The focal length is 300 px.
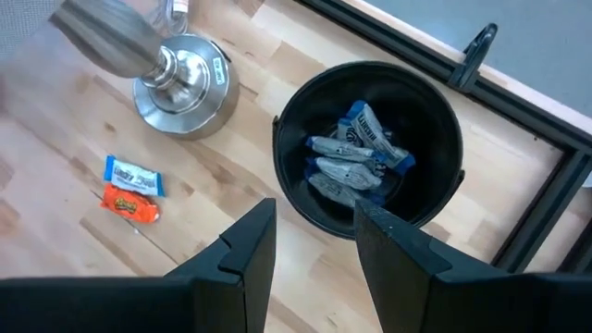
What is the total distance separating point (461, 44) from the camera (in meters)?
1.183

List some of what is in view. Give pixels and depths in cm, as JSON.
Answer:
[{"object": "black cup", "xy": [296, 110], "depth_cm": 26.7}]

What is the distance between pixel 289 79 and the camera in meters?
0.376

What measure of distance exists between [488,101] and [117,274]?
1.599 feet

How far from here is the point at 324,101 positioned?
298 millimetres

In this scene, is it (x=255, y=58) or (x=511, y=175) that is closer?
(x=511, y=175)

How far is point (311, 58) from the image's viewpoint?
37.4cm

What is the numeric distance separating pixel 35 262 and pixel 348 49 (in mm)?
497

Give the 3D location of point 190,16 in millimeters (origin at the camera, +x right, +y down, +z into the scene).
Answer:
(-142, -202, 407)

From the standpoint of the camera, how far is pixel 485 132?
1.093 feet

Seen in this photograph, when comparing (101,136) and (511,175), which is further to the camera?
(101,136)

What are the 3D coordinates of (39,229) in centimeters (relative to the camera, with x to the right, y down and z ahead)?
(-34.8, 8.9, 40.6)

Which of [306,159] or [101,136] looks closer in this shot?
[306,159]

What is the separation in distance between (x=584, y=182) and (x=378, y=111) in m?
0.214

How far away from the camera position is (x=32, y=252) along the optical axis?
40.4cm

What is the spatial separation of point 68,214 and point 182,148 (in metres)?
0.183

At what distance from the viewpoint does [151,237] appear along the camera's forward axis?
1.248ft

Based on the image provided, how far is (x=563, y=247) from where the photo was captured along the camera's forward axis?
12.07 inches
